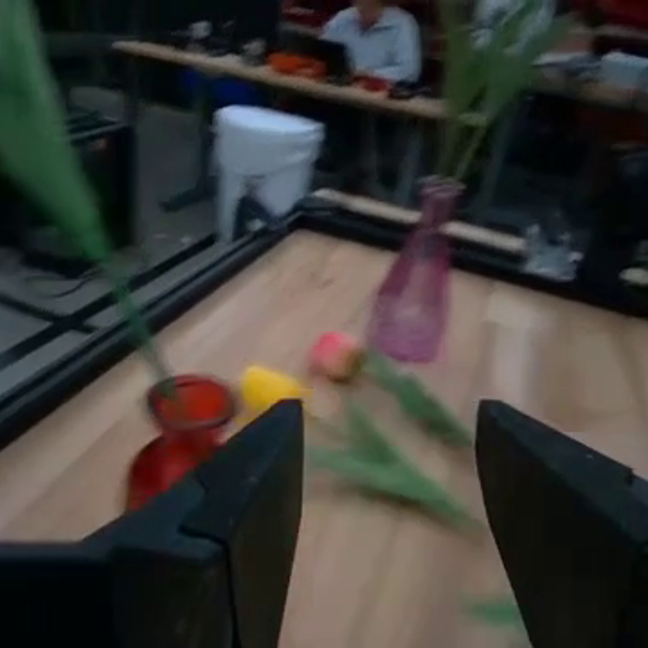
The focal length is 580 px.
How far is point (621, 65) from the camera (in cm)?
241.0
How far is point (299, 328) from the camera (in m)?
0.517
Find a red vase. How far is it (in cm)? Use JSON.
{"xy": [191, 414], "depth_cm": 23.0}
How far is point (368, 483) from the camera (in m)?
0.351
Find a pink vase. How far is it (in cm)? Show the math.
Position in the image: (411, 299)
Opposite edges: (399, 358), (442, 178)
Span in the image = √((442 - 399)² + (358 - 178)²) = 185 px
True span ≈ 15.1 cm
Depth = focal length · true span / span in the image = 580 · 15.1 / 185 = 47.3 cm
